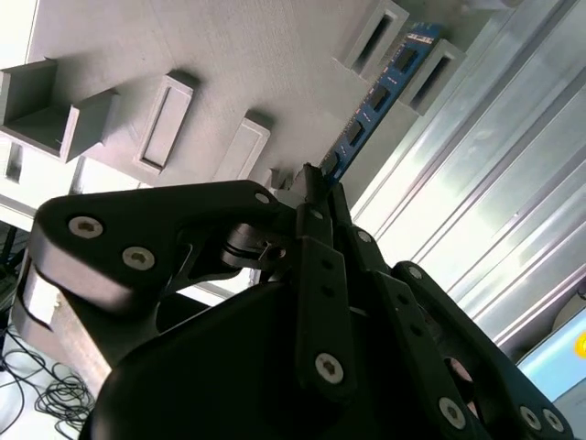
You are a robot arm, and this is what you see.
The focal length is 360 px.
closer one? the grey fixture at pixel (167, 123) / the surface at (343, 405)
Use a full sentence.

Comparing the grey fixture at pixel (167, 123) with the surface at (343, 405), the nearer to the camera is the surface at (343, 405).

Let me know the depth of the surface at (61, 254). Use a full sentence.

From the lens, the surface at (61, 254) is about 6.9 cm away.

How far off is the surface at (189, 391) from the grey fixture at pixel (167, 123)? Use a full sentence.

The grey fixture at pixel (167, 123) and the surface at (189, 391) sit about 17.7 cm from each other.

At what distance from the camera does the surface at (271, 142) appear? Use a full sentence.

The picture puts the surface at (271, 142) at a depth of 22.1 cm.

In this picture, how far from the camera is the surface at (583, 221)? Use a full sentence.

The distance between the lens and the surface at (583, 221) is 25.6 cm.

Next: the surface at (382, 37) or the surface at (138, 346), which is closer to the camera? Use a full sentence.

Between the surface at (382, 37) and the surface at (138, 346), the one closer to the camera is the surface at (138, 346).

The surface at (189, 391) is less than 10 cm from camera, true?

yes

